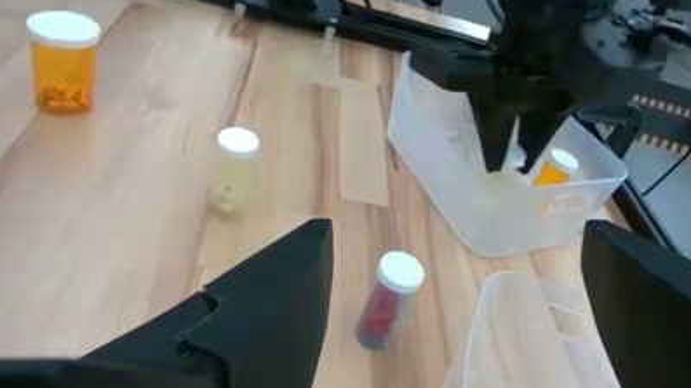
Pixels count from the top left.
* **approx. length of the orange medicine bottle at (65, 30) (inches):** 3.0
